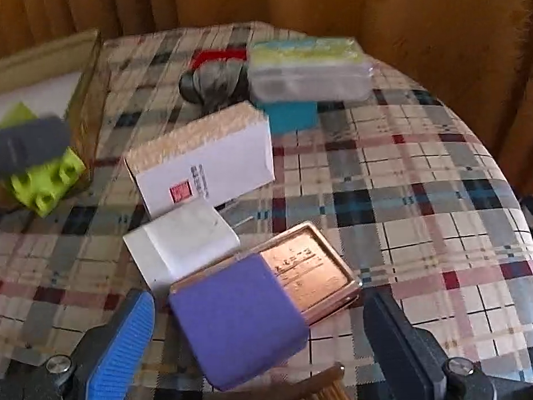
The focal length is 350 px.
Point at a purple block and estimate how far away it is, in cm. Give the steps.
Position in the image: (239, 328)
Edge pixels: (191, 346), (289, 297)
Span in the image = √((289 - 191)² + (346 - 297)²) = 110 px
Real span ≈ 3.8 cm
Depth = focal length · real span / span in the image = 350 · 3.8 / 110 = 12.1 cm
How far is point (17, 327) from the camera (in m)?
0.15
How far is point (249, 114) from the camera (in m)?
0.19
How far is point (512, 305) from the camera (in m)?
0.13
